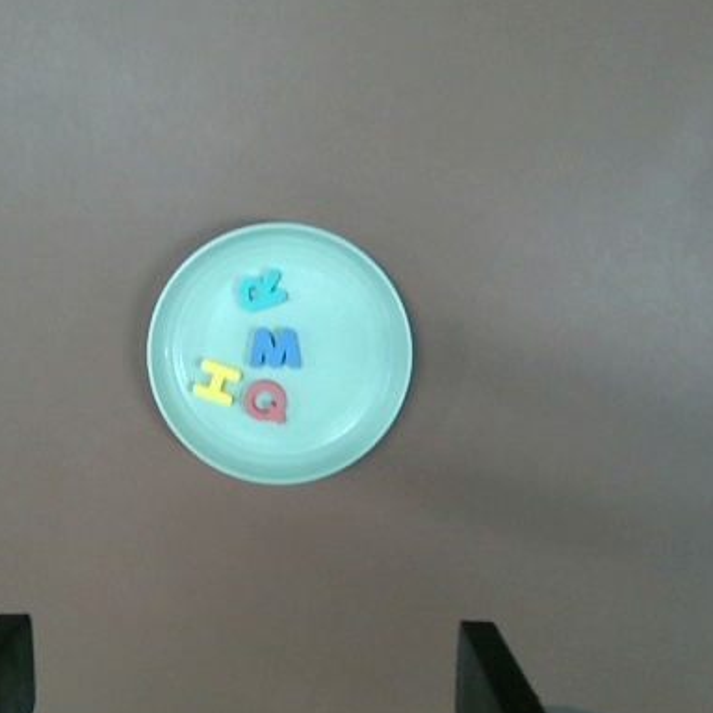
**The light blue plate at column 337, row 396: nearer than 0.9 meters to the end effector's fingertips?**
yes

